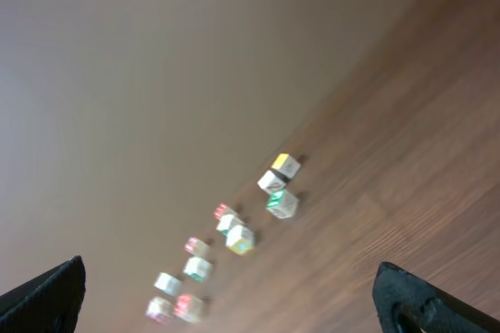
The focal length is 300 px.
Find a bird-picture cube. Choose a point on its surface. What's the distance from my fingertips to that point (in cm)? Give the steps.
Where the fingertips would meet: at (228, 275), depth ≈ 9.5 cm
Bird-picture cube: at (284, 166), depth ≈ 50.0 cm
Forward = object depth - fingertip depth = 50.0 - 9.5 = 40.5 cm
Right of the fingertips ≈ 9.2 cm
Down from the fingertips ≈ -3.4 cm
Total distance = sqrt(forward^2 + right^2 + down^2) = sqrt(40.5^2 + 9.2^2 + (-3.4)^2) = 41.7 cm
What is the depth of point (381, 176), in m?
0.34
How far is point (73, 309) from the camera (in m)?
0.09
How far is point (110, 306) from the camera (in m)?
0.77
